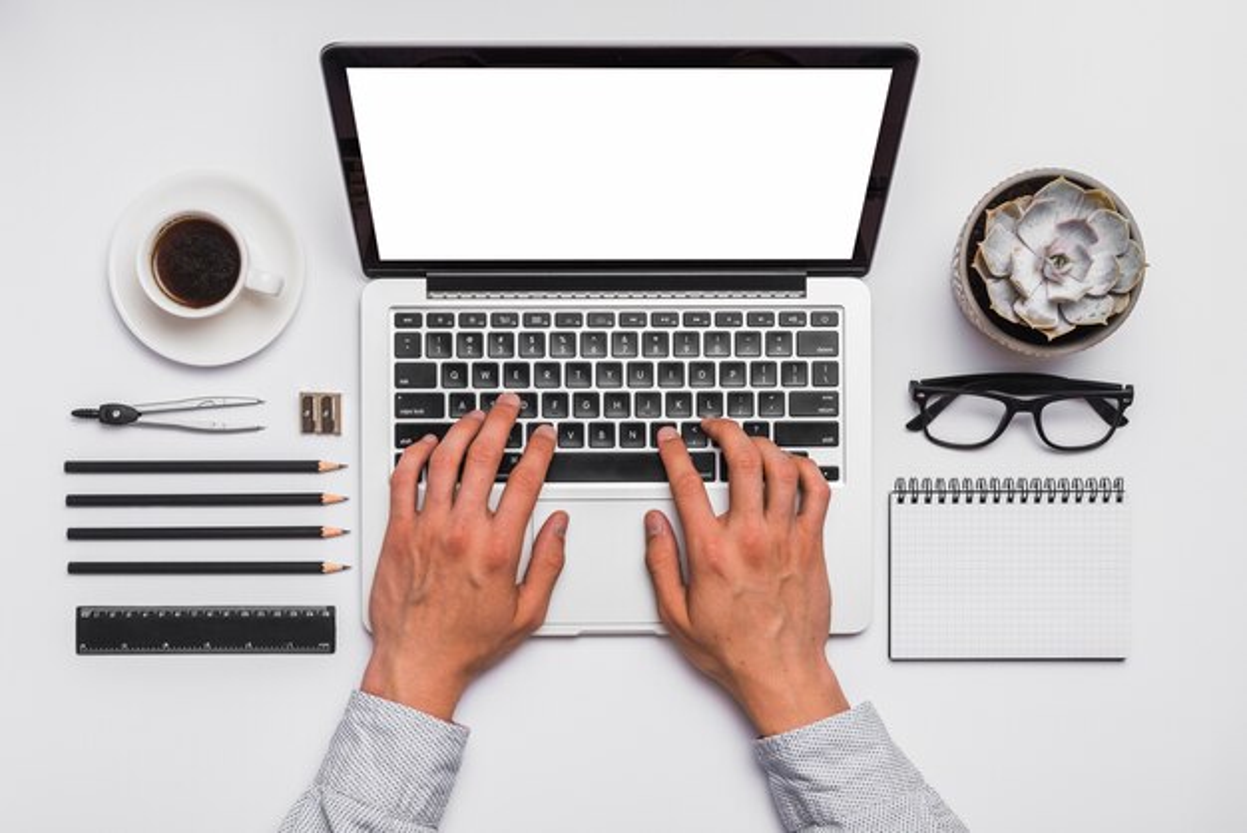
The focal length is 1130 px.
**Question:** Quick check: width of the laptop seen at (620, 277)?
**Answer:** 34.8cm

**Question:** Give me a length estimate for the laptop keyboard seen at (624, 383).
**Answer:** 27.0cm

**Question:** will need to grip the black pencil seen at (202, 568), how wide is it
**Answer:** 0.7cm

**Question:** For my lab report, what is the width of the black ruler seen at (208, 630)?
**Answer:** 2.9cm

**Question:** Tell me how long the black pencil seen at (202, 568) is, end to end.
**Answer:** 17.4cm

